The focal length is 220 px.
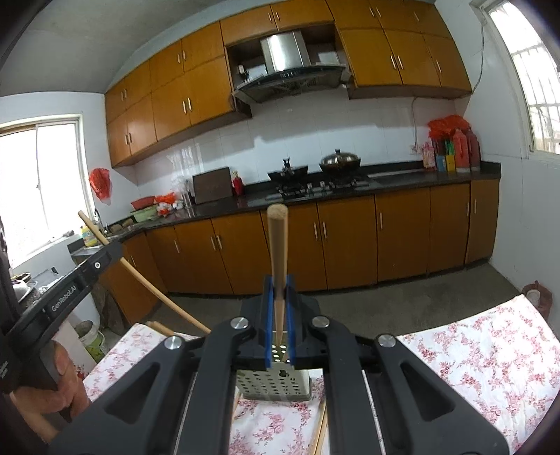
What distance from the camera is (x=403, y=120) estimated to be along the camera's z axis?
4.918 feet

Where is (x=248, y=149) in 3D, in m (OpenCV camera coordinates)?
(-0.277, -0.718, 1.862)

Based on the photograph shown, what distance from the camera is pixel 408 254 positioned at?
132.3cm

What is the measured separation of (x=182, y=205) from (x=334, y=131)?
1636mm

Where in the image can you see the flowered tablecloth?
[473, 350]

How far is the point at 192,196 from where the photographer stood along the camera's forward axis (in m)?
2.06

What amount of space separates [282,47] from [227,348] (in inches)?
72.81

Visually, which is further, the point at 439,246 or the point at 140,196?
the point at 140,196

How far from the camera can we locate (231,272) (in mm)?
1638

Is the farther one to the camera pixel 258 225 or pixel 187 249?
pixel 187 249

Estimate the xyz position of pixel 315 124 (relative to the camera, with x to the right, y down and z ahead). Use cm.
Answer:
(31.6, -89.3, 168.2)

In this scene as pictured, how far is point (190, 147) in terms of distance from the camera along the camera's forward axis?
6.443 feet

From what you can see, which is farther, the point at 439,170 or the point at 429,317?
the point at 439,170

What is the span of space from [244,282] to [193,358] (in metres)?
1.65

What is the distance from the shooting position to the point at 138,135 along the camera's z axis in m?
1.62

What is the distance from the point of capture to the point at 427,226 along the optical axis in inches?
48.34

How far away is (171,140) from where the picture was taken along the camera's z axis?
1.75m

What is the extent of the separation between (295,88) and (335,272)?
4.781 feet
